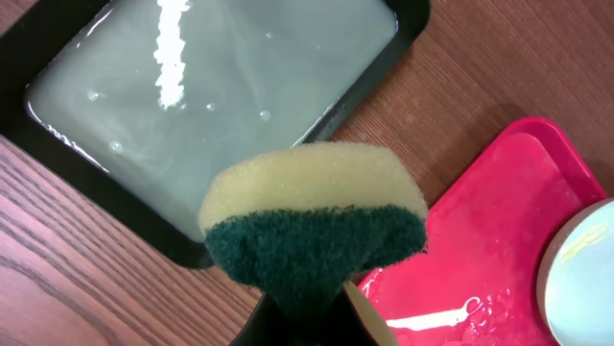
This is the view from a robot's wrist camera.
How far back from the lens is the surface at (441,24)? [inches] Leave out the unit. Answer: 11
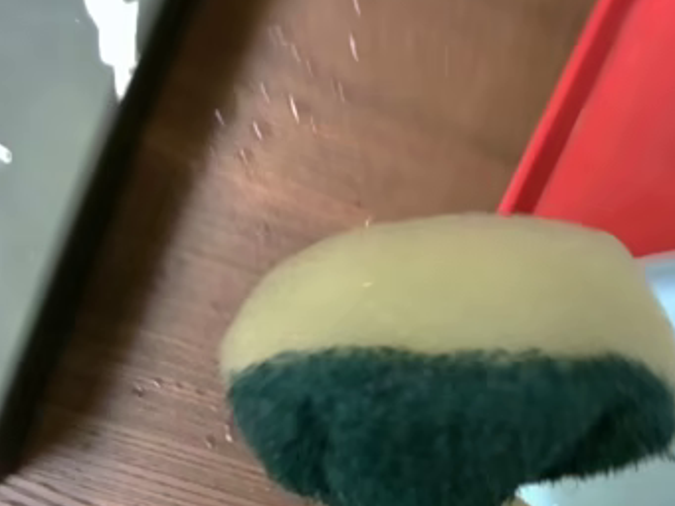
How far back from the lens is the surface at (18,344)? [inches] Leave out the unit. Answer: 9
